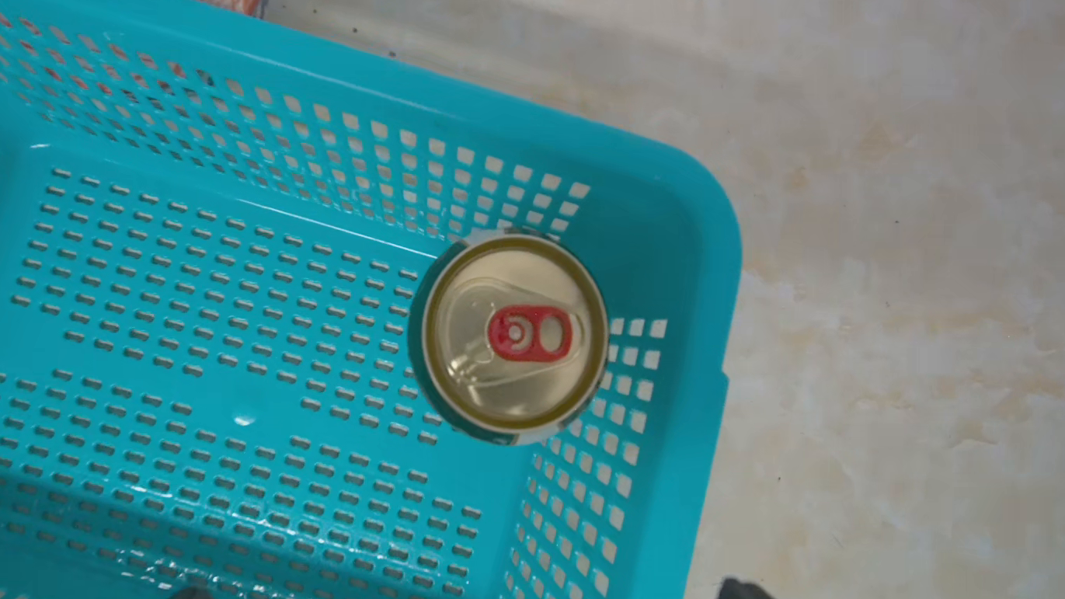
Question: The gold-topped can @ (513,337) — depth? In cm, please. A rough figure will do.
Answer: 15 centimetres from the camera.

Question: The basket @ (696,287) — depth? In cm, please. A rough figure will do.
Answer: 17 centimetres from the camera.

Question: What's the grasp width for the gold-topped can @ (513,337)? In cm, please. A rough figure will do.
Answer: It's about 6 centimetres across.

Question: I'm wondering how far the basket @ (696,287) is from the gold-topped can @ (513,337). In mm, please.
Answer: approx 65 millimetres

